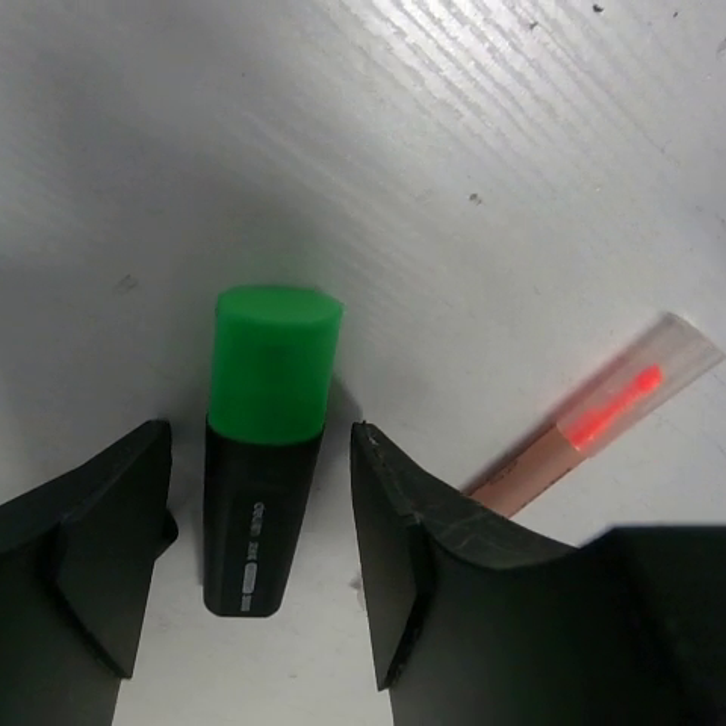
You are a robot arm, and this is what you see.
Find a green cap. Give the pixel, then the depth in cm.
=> x=274, y=366, 12.3 centimetres
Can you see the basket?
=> No.
